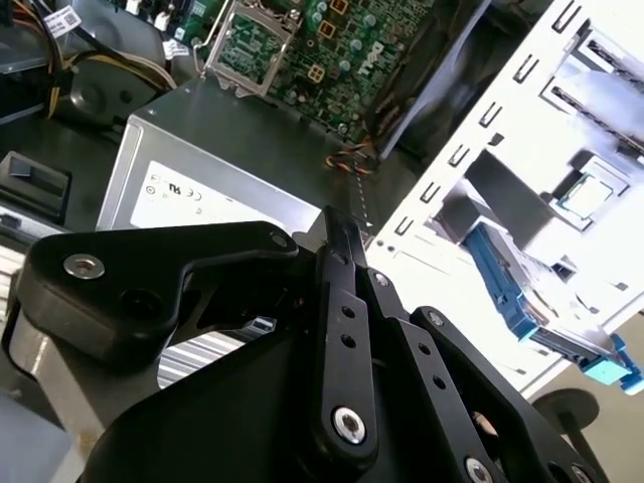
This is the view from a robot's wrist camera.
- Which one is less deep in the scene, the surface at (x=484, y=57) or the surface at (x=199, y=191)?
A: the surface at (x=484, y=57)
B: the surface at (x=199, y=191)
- A
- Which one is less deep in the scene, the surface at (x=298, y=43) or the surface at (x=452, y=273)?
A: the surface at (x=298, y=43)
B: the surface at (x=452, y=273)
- A
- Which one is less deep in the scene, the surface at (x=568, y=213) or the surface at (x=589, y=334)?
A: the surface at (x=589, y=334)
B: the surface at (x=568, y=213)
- A
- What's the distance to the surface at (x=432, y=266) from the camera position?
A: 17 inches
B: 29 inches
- A
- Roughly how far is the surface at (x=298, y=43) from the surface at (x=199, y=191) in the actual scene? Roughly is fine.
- 6 inches.
